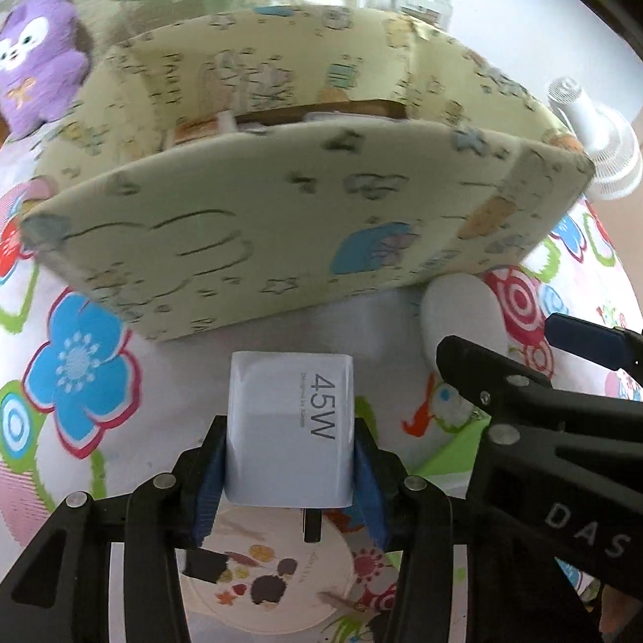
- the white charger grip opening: 4 cm
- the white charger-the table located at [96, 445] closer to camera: the white charger
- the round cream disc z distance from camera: 10 cm
